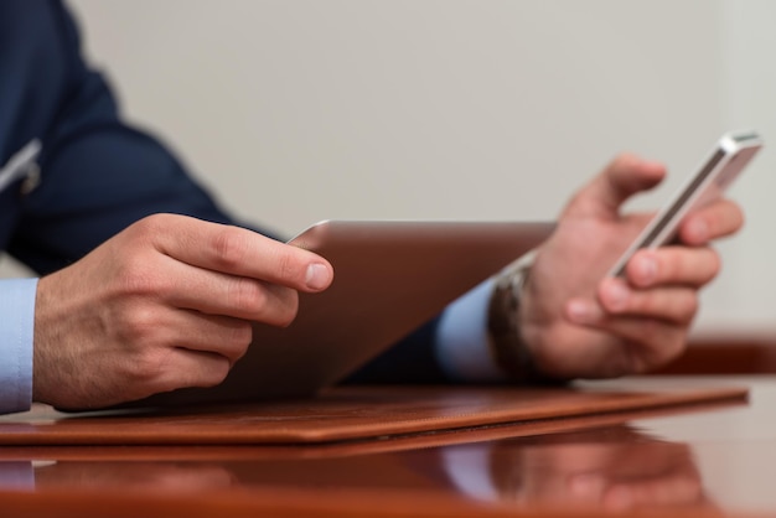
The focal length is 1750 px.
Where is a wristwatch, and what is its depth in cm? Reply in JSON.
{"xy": [510, 326], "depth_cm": 99.2}
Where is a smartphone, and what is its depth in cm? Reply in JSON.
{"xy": [697, 191], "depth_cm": 86.0}
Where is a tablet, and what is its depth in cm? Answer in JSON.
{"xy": [363, 302], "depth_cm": 77.9}
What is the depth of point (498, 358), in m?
0.995
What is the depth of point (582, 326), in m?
0.942
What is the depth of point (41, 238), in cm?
118.2
